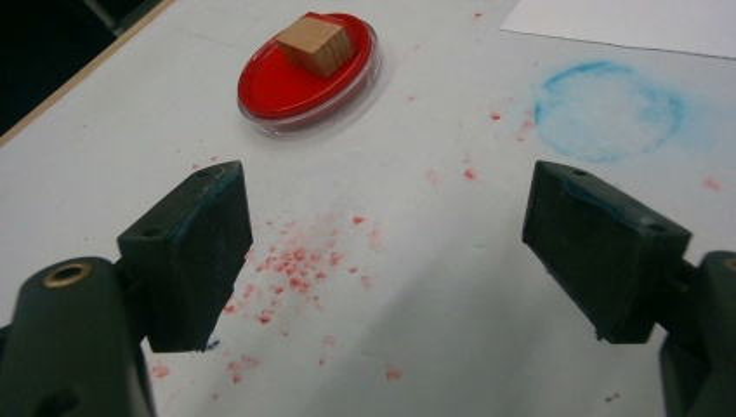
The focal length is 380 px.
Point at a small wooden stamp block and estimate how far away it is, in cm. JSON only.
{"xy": [315, 44], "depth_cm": 17.0}
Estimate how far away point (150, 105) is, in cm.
26.0
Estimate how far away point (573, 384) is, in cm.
9.4
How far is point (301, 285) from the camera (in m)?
0.138
